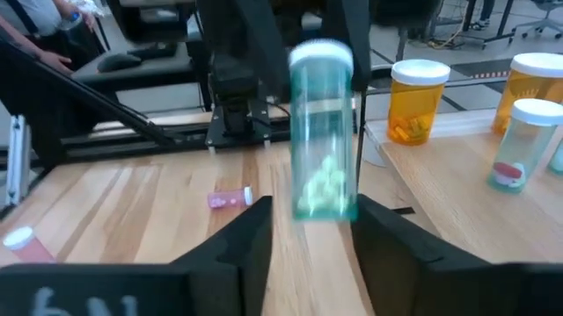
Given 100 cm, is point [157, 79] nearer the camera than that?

Yes.

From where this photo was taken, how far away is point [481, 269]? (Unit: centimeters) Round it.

4 cm.

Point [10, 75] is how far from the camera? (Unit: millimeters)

447 mm.

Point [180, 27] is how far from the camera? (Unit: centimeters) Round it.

17 cm.

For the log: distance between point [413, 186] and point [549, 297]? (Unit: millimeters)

193 mm.

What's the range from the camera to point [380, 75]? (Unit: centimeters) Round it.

47 cm.

